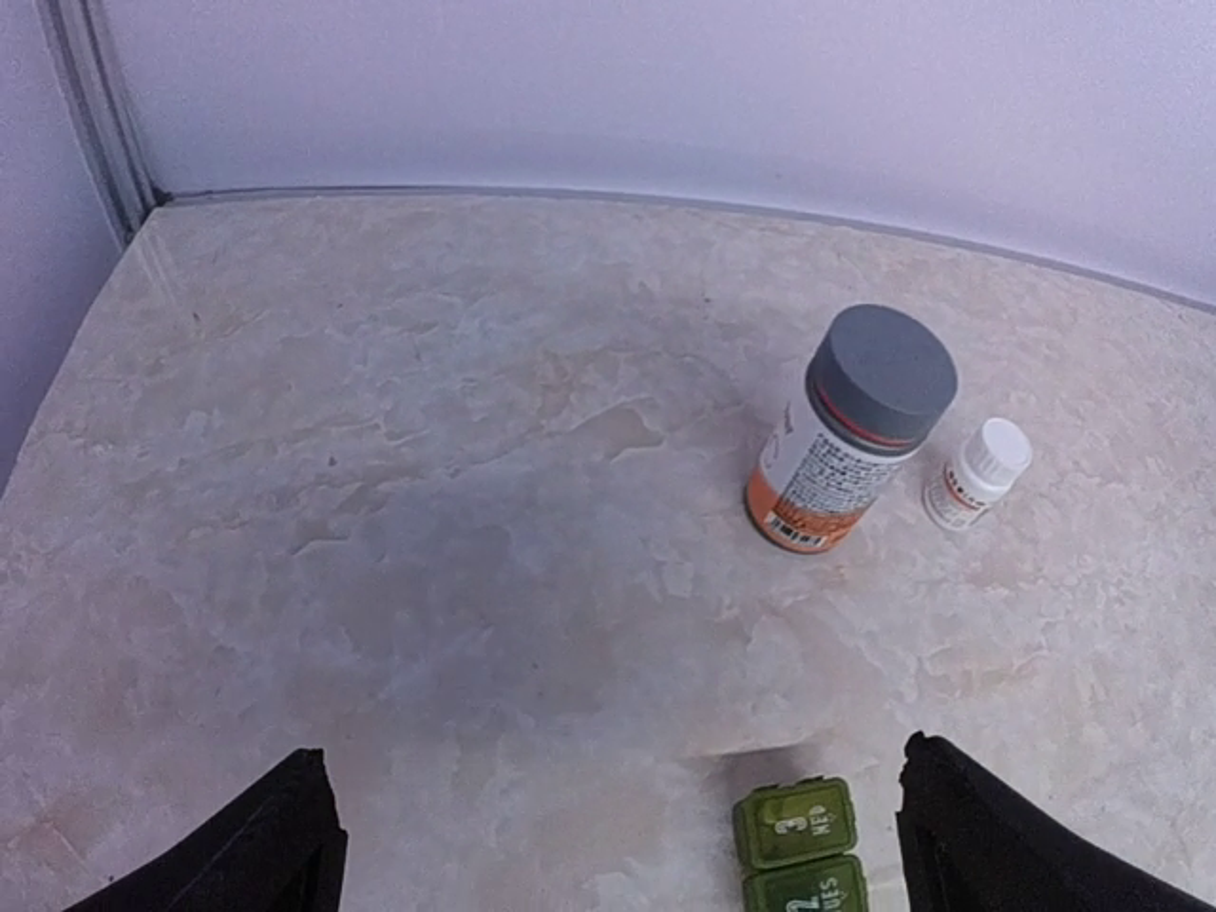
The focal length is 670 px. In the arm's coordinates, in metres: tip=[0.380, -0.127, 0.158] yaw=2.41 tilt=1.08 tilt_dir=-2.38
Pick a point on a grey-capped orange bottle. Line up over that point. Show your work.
Grey-capped orange bottle: pixel (880, 380)
Spot straight below the gripper: (562, 841)
Offset right in the image ≈ 0.097 m
Offset up in the image ≈ 0.129 m
Image right, in the arm's axes = (cos(yaw), sin(yaw)) = (cos(2.41), sin(2.41)) = (-0.744, 0.668)
Image up, in the arm's axes = (-sin(yaw), cos(yaw)) = (-0.668, -0.744)
Move = offset right · image right + offset up · image up = 0.097 · (-0.744, 0.668) + 0.129 · (-0.668, -0.744) = (-0.158, -0.031) m
Target = tip + move = (0.380, -0.127) + (-0.158, -0.031) = (0.222, -0.158) m
Length of the move = √((-0.158)² + (-0.031)²) = 0.161 m
Lined up already (within 0.02 m)? 0.161 ≥ 0.02, so no
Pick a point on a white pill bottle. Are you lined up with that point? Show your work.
White pill bottle: pixel (977, 475)
Spot straight below the gripper: (562, 841)
Offset right in the image ≈ 0.185 m
Offset up in the image ≈ 0.139 m
Image right, in the arm's axes = (cos(yaw), sin(yaw)) = (cos(2.41), sin(2.41)) = (-0.744, 0.668)
Image up, in the arm's axes = (-sin(yaw), cos(yaw)) = (-0.668, -0.744)
Move = offset right · image right + offset up · image up = 0.185 · (-0.744, 0.668) + 0.139 · (-0.668, -0.744) = (-0.230, 0.020) m
Target = tip + move = (0.380, -0.127) + (-0.230, 0.020) = (0.150, -0.107) m
Length of the move = √((-0.230)² + 0.020²) = 0.231 m
Lined up (within 0.02 m)? 0.231 ≥ 0.02, so no
